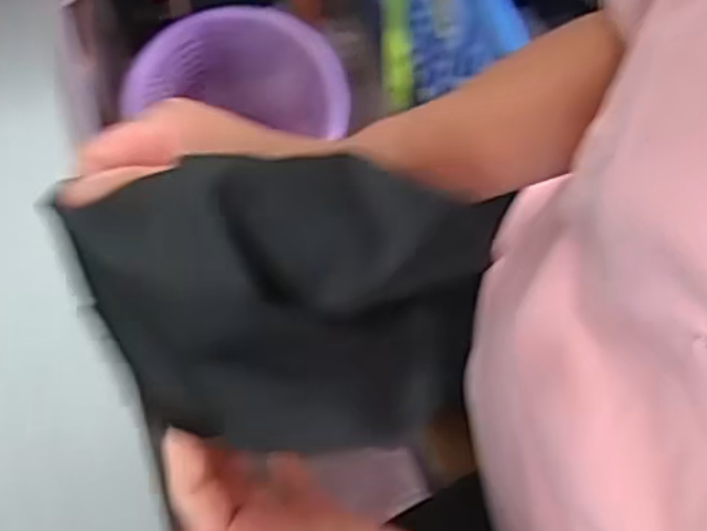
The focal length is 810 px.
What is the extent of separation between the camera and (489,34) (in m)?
0.934

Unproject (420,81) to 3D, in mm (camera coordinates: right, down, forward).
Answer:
(96, -266, 1216)

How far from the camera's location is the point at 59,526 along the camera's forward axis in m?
0.484

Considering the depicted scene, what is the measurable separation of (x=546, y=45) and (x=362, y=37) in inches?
40.47

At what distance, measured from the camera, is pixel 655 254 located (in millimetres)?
298

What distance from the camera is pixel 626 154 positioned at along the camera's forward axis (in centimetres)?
31.2

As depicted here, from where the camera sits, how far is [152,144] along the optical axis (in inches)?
13.94

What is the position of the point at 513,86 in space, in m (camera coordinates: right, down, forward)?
(0.078, -0.087, 0.410)

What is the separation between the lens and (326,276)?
27.7 centimetres

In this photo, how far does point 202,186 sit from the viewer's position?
0.266 metres

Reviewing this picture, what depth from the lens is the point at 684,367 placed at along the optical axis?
289mm

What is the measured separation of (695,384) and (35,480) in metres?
0.389

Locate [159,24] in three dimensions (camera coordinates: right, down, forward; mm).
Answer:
(-255, -310, 1064)

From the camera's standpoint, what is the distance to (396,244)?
28.5 centimetres

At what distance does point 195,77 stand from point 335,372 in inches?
36.81
